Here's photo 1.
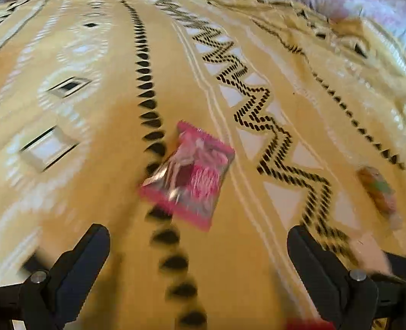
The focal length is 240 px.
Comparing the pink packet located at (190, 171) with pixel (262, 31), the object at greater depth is pixel (262, 31).
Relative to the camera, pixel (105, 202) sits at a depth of 5.7 inches.
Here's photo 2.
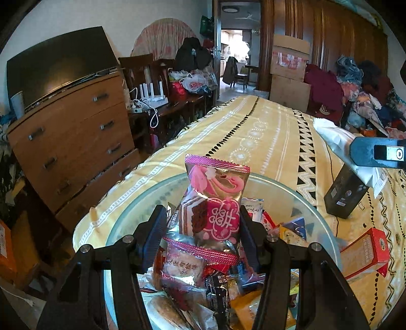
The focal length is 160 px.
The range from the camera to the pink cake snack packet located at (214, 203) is 4.0 inches.
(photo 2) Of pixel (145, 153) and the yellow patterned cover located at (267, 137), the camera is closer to the yellow patterned cover located at (267, 137).
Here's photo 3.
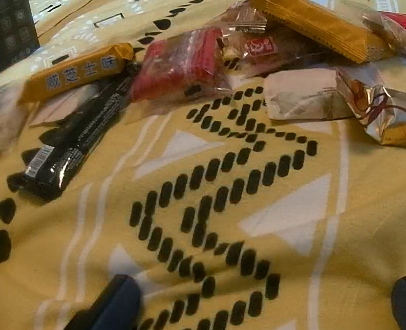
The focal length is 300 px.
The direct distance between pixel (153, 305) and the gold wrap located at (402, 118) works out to 5.1 inches.
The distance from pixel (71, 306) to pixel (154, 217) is 1.9 inches.
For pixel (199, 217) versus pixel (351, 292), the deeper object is pixel (199, 217).
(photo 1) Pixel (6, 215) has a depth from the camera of 4.4 inches.
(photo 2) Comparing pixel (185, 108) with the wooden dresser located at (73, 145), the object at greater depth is pixel (185, 108).
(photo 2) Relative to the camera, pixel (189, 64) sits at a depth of 60.7 inches.
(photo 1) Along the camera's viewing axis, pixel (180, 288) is 4.8 inches out.
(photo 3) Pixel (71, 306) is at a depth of 3.8 inches.
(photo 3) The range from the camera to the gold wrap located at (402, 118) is 4.4 inches.
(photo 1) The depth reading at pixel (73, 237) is 4.8 inches.
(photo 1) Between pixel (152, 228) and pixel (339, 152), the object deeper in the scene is pixel (339, 152).
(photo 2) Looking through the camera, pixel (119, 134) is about 36.4 inches away.
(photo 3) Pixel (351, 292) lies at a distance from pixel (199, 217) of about 2.5 inches.
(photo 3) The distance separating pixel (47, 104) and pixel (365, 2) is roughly 13.5 inches.
